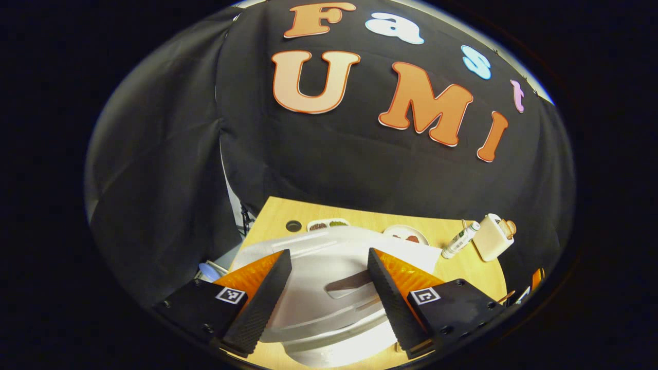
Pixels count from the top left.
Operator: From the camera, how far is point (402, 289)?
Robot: 0.078 metres
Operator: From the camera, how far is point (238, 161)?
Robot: 0.687 metres
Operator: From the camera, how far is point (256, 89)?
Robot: 0.490 metres
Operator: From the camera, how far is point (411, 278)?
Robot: 0.089 metres
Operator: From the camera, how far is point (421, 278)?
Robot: 0.085 metres
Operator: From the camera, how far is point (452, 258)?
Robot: 0.464 metres
